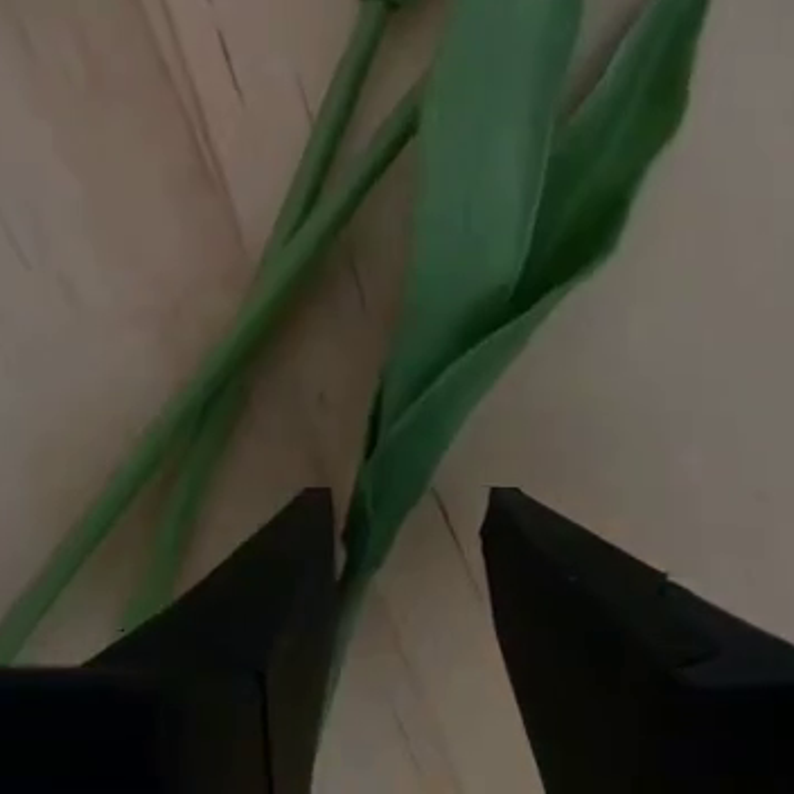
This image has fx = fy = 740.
With depth held fixed, what translation aligns the gripper with the leaf at [488, 231]?
right: 0.8 centimetres / up: 4.2 centimetres
Compute the depth of the leaf at [488, 231] in camera coordinates.
9.5 centimetres
